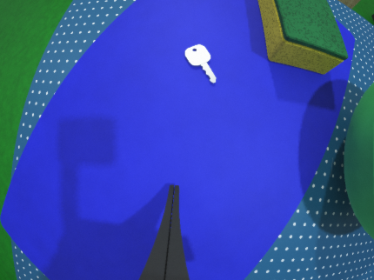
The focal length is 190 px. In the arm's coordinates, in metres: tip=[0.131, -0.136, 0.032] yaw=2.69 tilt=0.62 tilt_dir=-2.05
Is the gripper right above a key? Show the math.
Key: at (200, 60)
Where the gripper would land if lowered straight down: (174, 185)
Error right in the picture ≈ 0.020 m
Error up in the picture ≈ 0.100 m
Picture right, in the arm's axes = (cos(yaw), sin(yaw)) = (cos(2.69), sin(2.69)) = (-0.900, 0.436)
Picture up, in the arm's axes = (-sin(yaw), cos(yaw)) = (-0.436, -0.900)
Move = error right · picture right + error up · picture up = 0.020 · (-0.900, 0.436) + 0.100 · (-0.436, -0.900) = (-0.062, -0.081) m
Goal = tip + move = (0.131, -0.136) + (-0.062, -0.081) = (0.069, -0.217) m
Distance to move = √((-0.062)² + (-0.081)²) = 0.102 m
Lined up (within 0.02 m)? 0.102 ≥ 0.02, so no
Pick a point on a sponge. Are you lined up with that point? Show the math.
Sponge: at (298, 23)
Where the gripper would land if lowered straight down: (174, 185)
Error right in the picture ≈ 0.097 m
Error up in the picture ≈ 0.124 m
Picture right, in the arm's axes = (cos(yaw), sin(yaw)) = (cos(2.69), sin(2.69)) = (-0.900, 0.436)
Picture up, in the arm's axes = (-sin(yaw), cos(yaw)) = (-0.436, -0.900)
Move = error right · picture right + error up · picture up = 0.097 · (-0.900, 0.436) + 0.124 · (-0.436, -0.900) = (-0.141, -0.069) m
Goal = tip + move = (0.131, -0.136) + (-0.141, -0.069) = (-0.010, -0.205) m
Distance to move = √((-0.141)² + (-0.069)²) = 0.157 m
Lined up (within 0.02 m)? 0.157 ≥ 0.02, so no
